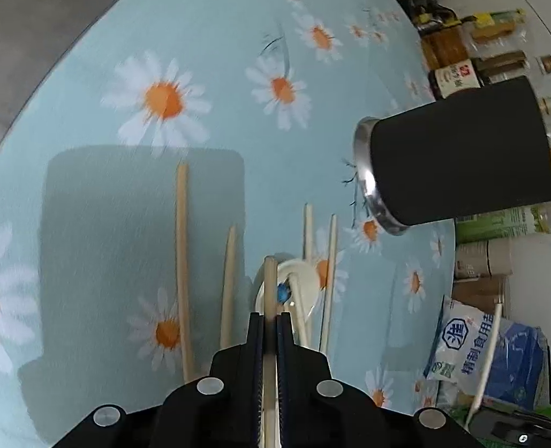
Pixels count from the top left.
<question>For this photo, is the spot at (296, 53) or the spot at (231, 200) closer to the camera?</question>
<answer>The spot at (231, 200)</answer>
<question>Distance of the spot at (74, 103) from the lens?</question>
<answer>Around 0.124 metres</answer>
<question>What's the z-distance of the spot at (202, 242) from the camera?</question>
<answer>Around 0.162 metres</answer>
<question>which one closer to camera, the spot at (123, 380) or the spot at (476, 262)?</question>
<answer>The spot at (123, 380)</answer>
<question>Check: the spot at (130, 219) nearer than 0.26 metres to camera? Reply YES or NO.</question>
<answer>YES</answer>
